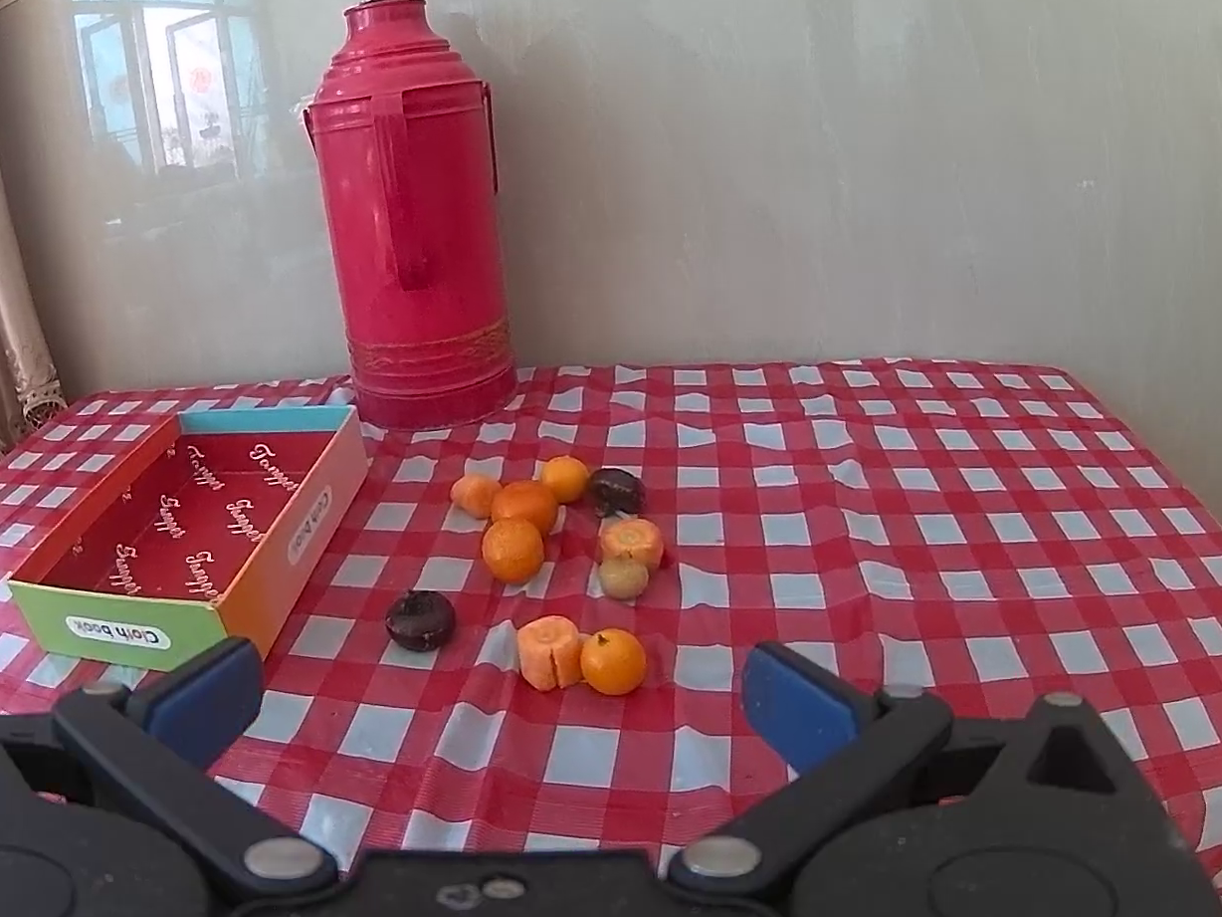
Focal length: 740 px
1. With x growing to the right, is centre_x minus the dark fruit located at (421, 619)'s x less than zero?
no
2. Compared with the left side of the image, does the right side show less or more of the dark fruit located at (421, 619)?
less
